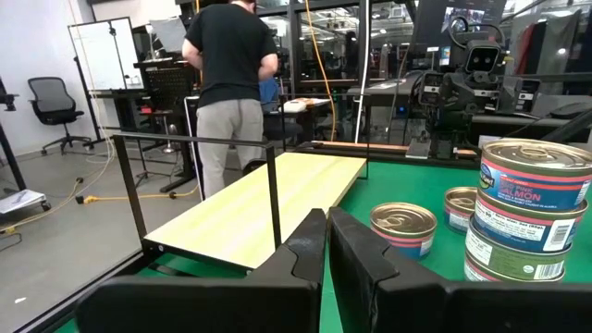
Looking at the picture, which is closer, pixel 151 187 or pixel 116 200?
pixel 116 200

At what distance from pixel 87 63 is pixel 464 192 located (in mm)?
4056

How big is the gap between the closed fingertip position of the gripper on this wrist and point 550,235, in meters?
0.242

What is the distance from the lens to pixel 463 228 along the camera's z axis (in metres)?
0.423

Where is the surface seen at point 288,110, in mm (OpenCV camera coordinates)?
(-72, -408, 2086)

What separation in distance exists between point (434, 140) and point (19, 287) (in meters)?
2.187

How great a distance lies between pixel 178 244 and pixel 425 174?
0.527 metres

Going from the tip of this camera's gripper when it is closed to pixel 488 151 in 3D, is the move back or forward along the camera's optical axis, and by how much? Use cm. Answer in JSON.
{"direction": "forward", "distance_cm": 15.9}

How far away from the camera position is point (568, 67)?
2698mm

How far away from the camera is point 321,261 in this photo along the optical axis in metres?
0.067

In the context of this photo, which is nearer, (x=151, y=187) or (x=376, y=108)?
(x=376, y=108)

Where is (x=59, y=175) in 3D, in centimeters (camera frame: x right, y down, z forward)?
(-276.0, 6.9, 342.6)

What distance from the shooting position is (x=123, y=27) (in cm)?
282.4

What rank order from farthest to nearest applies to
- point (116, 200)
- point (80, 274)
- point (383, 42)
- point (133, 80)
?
point (383, 42)
point (133, 80)
point (116, 200)
point (80, 274)

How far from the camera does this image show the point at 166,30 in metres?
3.625

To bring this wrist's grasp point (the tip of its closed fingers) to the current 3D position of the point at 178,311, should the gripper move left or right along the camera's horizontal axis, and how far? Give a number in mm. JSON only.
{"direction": "left", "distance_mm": 24}

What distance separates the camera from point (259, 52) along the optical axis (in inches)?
58.63

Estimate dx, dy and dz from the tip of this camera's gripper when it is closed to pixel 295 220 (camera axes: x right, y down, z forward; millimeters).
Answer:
(-14, 49, 288)

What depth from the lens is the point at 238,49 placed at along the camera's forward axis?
1.409 metres

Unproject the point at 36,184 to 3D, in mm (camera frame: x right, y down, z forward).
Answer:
(-2796, 163, 3163)

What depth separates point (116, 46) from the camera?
9.369 ft

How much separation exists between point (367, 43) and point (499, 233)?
0.877 meters

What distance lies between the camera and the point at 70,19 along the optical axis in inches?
168.88

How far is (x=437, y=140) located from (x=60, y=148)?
5.381 meters

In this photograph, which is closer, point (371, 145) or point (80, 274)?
point (371, 145)

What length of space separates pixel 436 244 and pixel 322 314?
200 millimetres

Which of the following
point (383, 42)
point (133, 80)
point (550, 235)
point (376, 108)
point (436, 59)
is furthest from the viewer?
point (383, 42)
